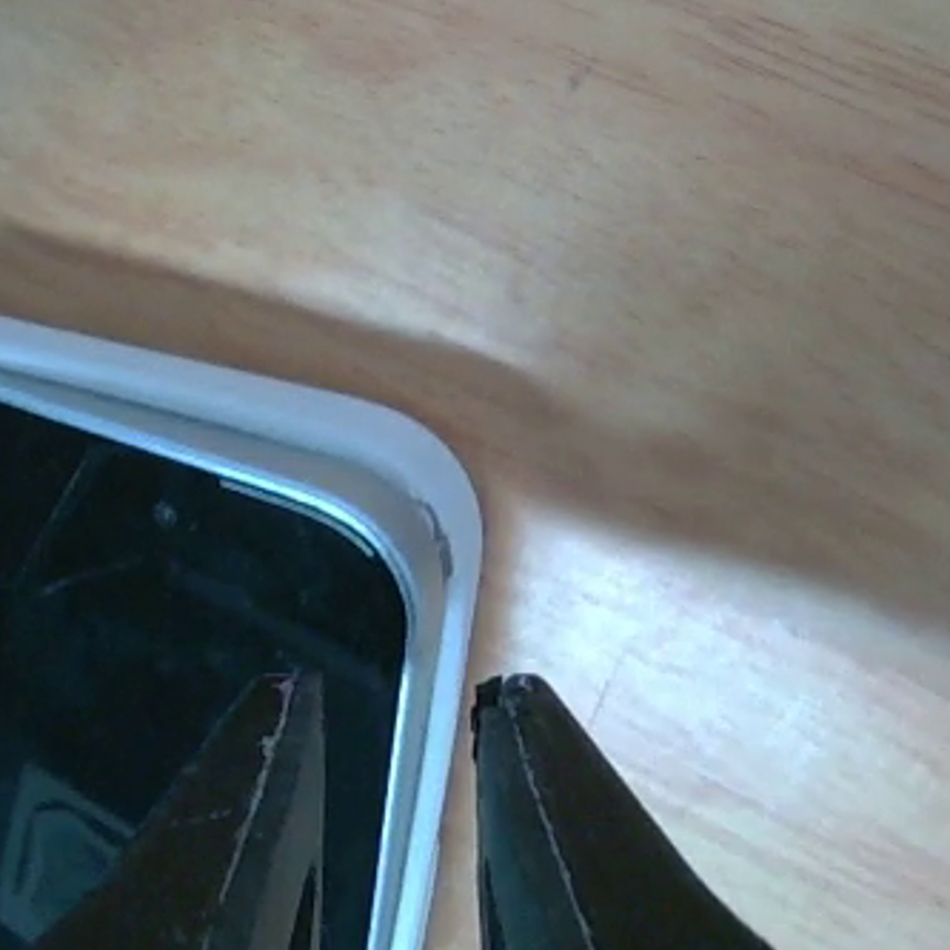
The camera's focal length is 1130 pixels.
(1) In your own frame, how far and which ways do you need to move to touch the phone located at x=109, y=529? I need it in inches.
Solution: 1.2 left, 0.1 up, 1.0 forward
